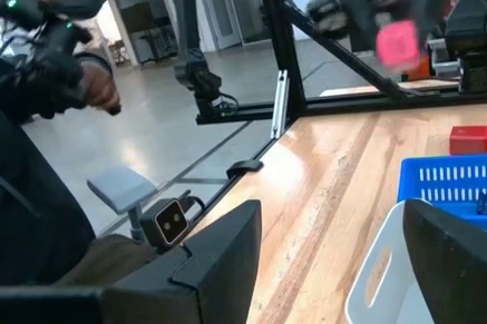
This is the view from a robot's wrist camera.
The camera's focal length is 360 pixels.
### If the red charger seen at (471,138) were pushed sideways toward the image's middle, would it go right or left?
left

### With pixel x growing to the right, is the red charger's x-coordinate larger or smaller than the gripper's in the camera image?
larger

